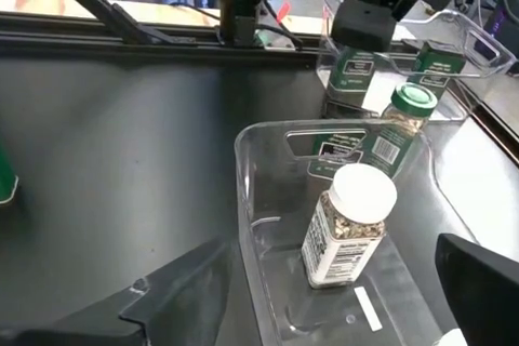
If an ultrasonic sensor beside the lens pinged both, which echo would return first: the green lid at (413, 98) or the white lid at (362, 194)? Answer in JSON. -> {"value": "the white lid"}
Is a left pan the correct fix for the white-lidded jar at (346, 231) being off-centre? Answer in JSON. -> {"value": "no"}
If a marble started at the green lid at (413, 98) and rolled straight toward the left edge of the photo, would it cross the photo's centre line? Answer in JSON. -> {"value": "yes"}
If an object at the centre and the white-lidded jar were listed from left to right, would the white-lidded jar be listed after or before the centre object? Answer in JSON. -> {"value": "after"}
